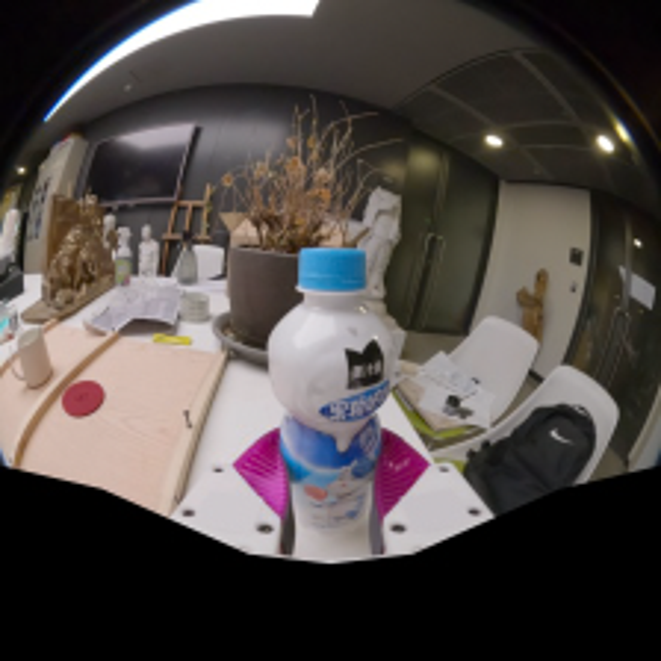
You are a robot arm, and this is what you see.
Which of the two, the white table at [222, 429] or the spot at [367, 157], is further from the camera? the spot at [367, 157]
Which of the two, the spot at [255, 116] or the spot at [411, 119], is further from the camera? the spot at [411, 119]
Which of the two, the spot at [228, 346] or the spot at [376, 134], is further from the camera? the spot at [376, 134]
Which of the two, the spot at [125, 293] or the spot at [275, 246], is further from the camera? the spot at [125, 293]
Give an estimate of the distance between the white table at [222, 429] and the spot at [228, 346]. 0.7 feet
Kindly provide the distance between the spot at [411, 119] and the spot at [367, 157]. 3.0 feet
